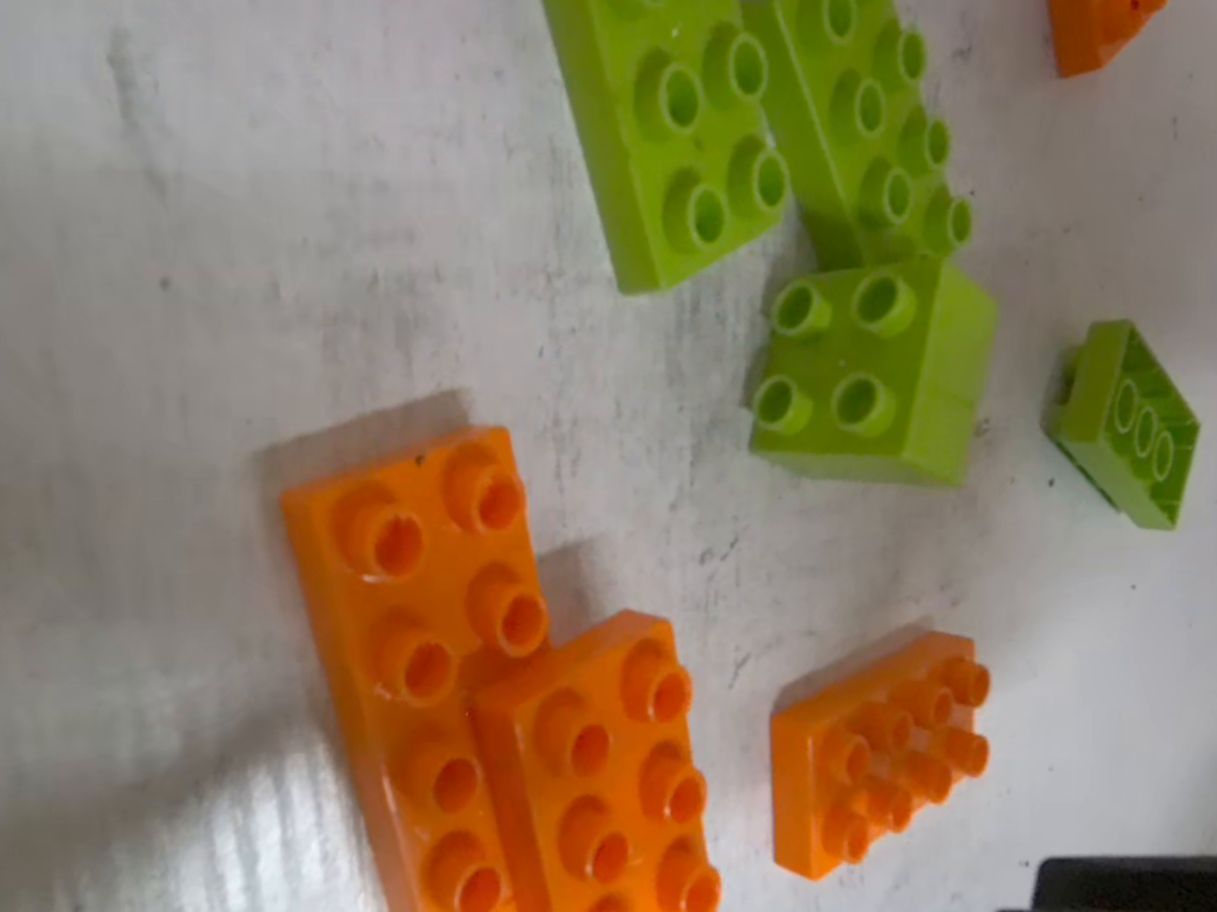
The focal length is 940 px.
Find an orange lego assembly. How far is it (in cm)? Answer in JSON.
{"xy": [880, 741], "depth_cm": 19.0}
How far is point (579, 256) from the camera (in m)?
0.143
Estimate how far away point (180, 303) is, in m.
0.109
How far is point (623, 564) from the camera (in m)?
0.157
